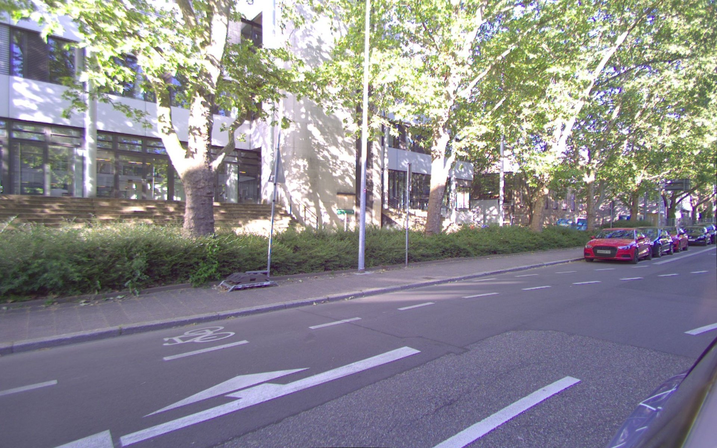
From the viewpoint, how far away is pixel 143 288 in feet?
23.5

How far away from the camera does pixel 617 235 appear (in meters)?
15.6

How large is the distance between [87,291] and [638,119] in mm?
34073

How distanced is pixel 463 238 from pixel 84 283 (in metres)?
12.1

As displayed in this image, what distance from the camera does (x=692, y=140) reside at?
3409 centimetres

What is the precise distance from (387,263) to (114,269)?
718 centimetres

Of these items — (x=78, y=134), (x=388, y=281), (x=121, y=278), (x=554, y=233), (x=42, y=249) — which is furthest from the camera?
(x=554, y=233)

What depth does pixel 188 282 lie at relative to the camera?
7682 mm

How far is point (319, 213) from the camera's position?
64.1 ft

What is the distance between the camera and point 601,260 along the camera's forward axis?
15361mm

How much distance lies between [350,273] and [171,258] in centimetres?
452

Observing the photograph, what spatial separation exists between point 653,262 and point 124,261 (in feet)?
57.1

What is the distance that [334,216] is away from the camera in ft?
66.2

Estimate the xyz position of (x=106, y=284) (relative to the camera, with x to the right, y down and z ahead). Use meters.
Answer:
(-4.68, 1.18, 7.03)

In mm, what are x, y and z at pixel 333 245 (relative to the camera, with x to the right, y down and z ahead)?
(-592, 718, 10908)

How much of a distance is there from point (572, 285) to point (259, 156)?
18393 millimetres

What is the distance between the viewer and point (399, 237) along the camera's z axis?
43.4 ft

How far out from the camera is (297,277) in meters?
9.36

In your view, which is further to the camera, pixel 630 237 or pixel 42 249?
pixel 630 237

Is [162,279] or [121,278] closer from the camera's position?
[121,278]

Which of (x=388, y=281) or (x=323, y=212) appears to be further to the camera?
(x=323, y=212)

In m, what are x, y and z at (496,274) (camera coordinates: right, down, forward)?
(4.37, 1.61, 11.32)

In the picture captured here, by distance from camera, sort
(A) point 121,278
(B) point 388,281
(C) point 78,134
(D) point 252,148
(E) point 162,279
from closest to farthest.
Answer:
(A) point 121,278 → (E) point 162,279 → (B) point 388,281 → (C) point 78,134 → (D) point 252,148
